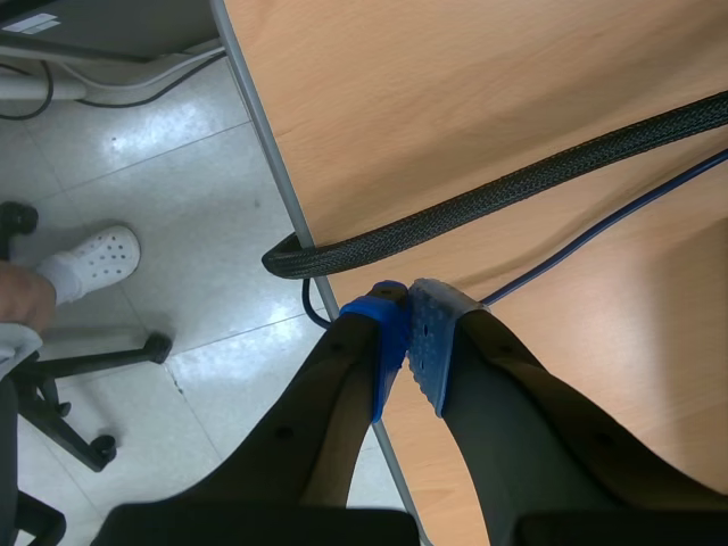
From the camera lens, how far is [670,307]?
27.1 cm

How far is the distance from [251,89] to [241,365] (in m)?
0.984

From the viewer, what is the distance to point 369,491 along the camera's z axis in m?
1.262

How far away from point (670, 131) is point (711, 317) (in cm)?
13.5

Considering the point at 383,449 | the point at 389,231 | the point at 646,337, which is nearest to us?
the point at 389,231

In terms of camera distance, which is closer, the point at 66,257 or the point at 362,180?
the point at 362,180

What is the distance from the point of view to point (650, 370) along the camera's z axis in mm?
287

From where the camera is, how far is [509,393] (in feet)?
0.267

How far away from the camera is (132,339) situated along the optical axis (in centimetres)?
110.1

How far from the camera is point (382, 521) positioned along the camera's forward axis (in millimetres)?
46

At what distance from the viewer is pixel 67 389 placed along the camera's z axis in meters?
1.159

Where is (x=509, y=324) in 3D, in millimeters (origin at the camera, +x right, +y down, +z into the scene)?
(87, 27, 275)

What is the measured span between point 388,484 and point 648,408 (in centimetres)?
107.3

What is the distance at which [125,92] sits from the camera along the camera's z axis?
0.886 meters

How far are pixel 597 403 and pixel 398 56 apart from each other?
249mm

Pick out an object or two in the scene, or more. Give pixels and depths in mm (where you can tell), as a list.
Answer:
- wooden desk (478, 104): 231 mm
- black cable (490, 206)

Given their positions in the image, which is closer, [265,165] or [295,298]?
[265,165]

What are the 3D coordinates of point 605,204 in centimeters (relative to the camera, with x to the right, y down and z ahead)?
(13.3, -4.3, 24.8)
